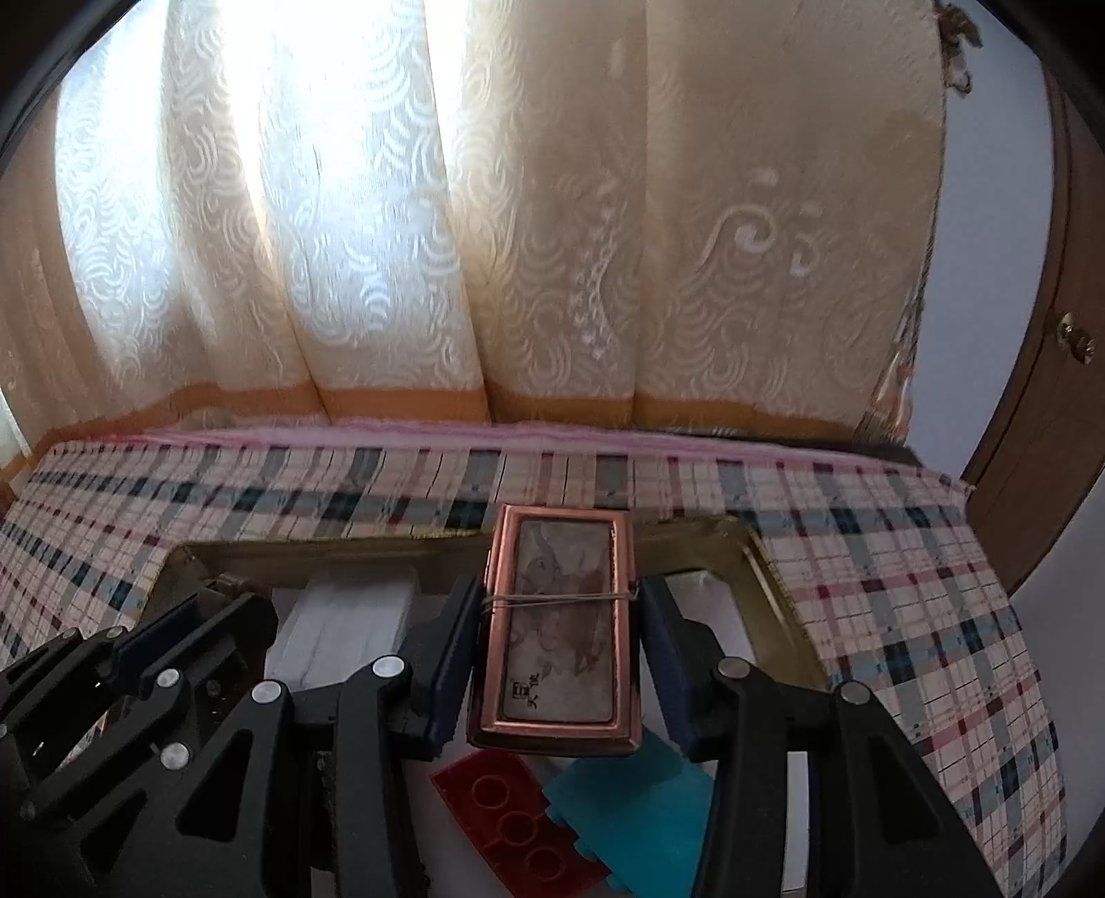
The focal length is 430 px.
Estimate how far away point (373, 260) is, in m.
0.217
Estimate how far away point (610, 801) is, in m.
0.092
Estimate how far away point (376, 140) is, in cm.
16.1
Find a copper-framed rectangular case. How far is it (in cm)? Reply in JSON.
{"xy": [489, 724], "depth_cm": 8.9}
